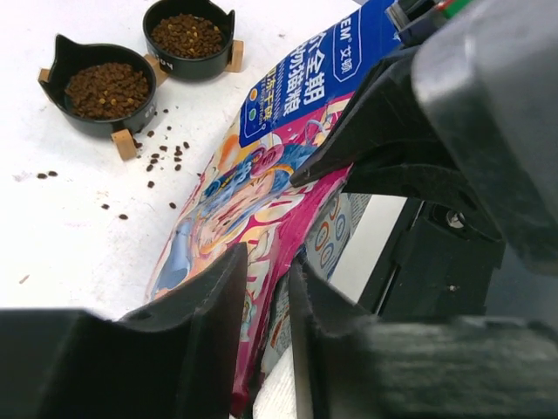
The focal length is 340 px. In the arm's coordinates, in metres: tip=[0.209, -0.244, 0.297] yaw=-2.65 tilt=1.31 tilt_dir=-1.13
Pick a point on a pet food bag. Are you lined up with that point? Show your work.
Pet food bag: at (245, 200)
Spot straight below the gripper: (227, 322)
Gap right in the picture ≈ -0.005 m, ignoring height (the point only appears right of the landing spot because of the viewpoint)
Gap up in the picture ≈ 0.055 m
Picture right, in the arm's axes = (cos(yaw), sin(yaw)) = (cos(-2.65), sin(-2.65)) = (-0.882, -0.472)
Picture up, in the arm's axes = (-sin(yaw), cos(yaw)) = (0.472, -0.882)
Move = gap right × picture right + gap up × picture up = -0.005 × (-0.882, -0.472) + 0.055 × (0.472, -0.882) = (0.030, -0.046) m
New position = tip + move = (0.209, -0.244) + (0.030, -0.046) = (0.239, -0.290) m
Distance to move = √(0.030² + (-0.046)²) = 0.055 m
Lined up (within 0.02 m)? 0.055 ≥ 0.02, so no
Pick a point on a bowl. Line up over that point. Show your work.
Bowl: at (74, 57)
Spot straight below the gripper: (227, 322)
Gap right in the picture ≈ -0.223 m
Gap up in the picture ≈ 0.312 m
Picture right, in the arm's axes = (cos(yaw), sin(yaw)) = (cos(-2.65), sin(-2.65)) = (-0.882, -0.472)
Picture up, in the arm's axes = (-sin(yaw), cos(yaw)) = (0.472, -0.882)
Move = gap right × picture right + gap up × picture up = -0.223 × (-0.882, -0.472) + 0.312 × (0.472, -0.882) = (0.344, -0.170) m
New position = tip + move = (0.209, -0.244) + (0.344, -0.170) = (0.553, -0.414) m
Distance to move = √(0.344² + (-0.170)²) = 0.384 m
Lined up to begin with (within 0.02 m)? 0.384 ≥ 0.02, so no
